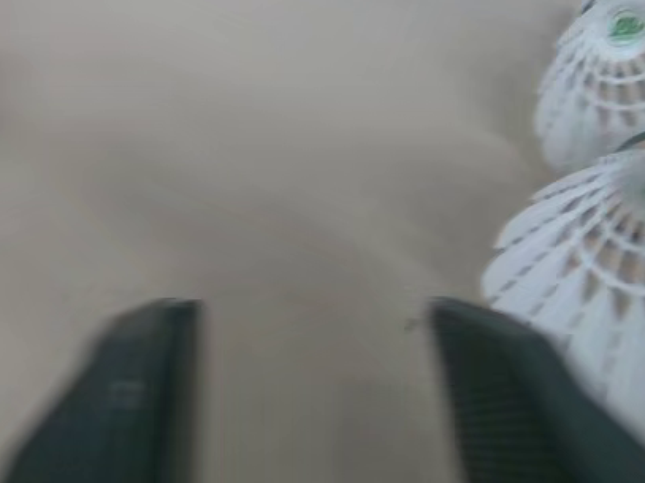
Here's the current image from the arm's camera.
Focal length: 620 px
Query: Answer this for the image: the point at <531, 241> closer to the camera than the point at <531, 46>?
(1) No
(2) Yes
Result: (2)
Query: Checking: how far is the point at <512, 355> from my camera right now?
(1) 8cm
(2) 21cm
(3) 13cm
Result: (1)
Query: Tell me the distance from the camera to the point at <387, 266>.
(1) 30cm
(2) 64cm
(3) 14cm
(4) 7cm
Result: (3)
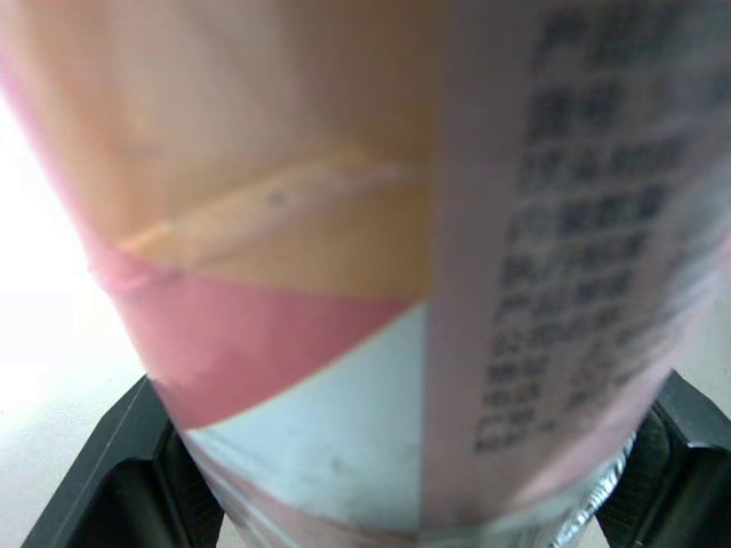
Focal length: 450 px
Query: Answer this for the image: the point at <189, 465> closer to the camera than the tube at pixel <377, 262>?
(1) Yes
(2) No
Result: (2)
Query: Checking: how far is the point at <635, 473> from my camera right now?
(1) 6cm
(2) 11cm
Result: (1)
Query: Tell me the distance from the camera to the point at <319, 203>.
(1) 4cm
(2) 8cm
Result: (1)
